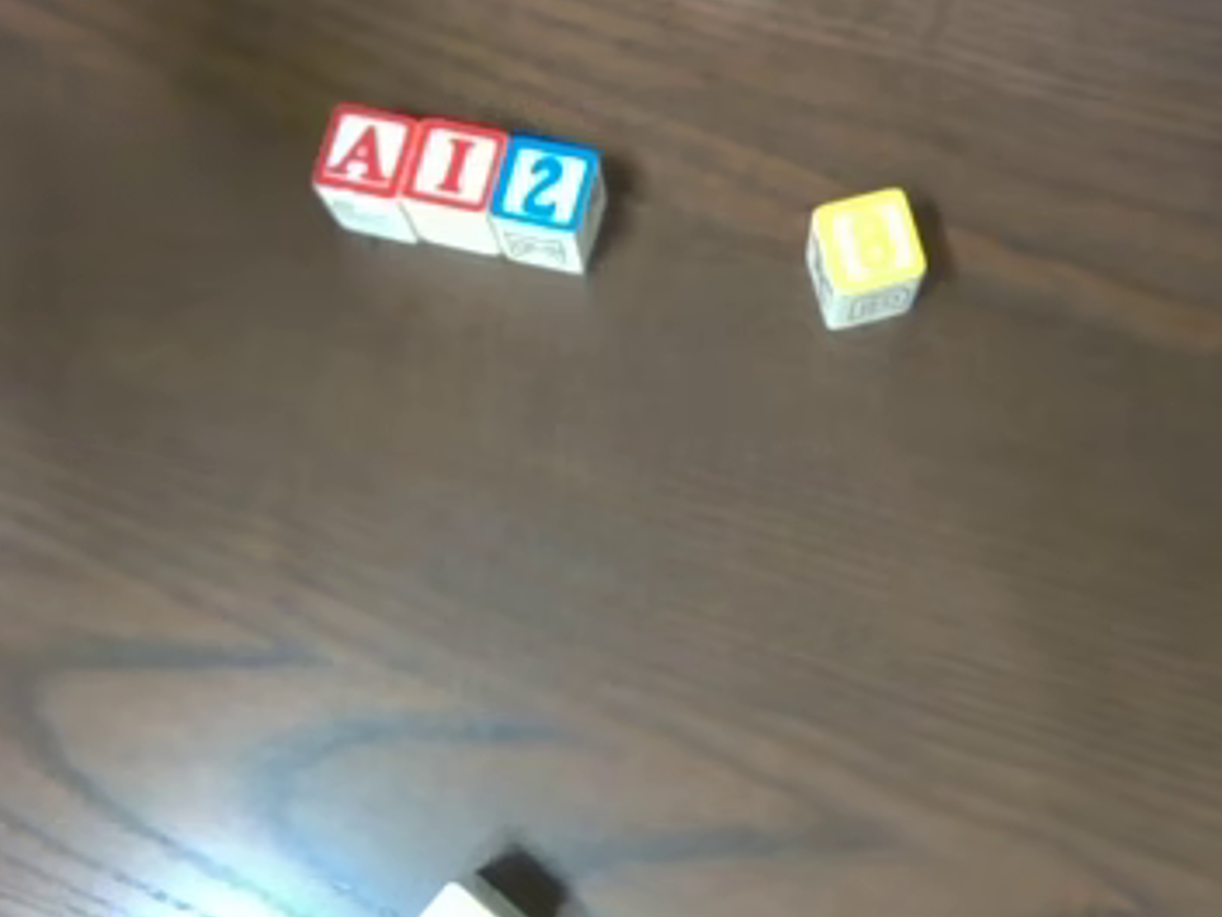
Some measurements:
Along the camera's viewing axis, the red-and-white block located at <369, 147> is 36.6 cm out.
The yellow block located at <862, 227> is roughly 2.9 cm across.
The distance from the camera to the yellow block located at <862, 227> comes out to 35.3 cm.
